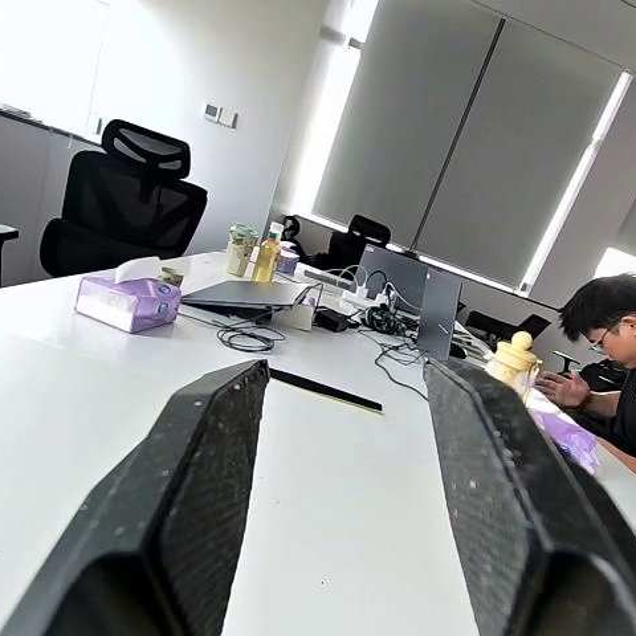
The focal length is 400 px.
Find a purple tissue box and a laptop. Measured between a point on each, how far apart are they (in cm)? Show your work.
Purple tissue box: pixel (131, 305), depth: about 58.7 cm
Laptop: pixel (444, 288), depth: about 91.8 cm
Offset across the image: about 55.1 cm
Depth offset = 91.8 - 58.7 = 33.1 cm
Total distance = sqrt(offset across the image^2 + depth offset^2) = sqrt(55.1^2 + 33.1^2) = 64.3 cm
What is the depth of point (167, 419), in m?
0.068
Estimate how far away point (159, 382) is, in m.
0.497
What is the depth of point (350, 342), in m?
0.978
